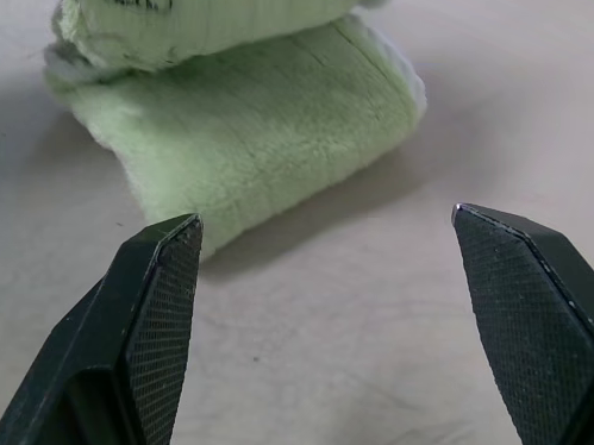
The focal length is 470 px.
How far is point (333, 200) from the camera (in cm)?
17.6
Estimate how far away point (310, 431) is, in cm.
13.4
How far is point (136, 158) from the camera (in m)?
0.164
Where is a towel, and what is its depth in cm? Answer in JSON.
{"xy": [229, 136], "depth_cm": 16.5}
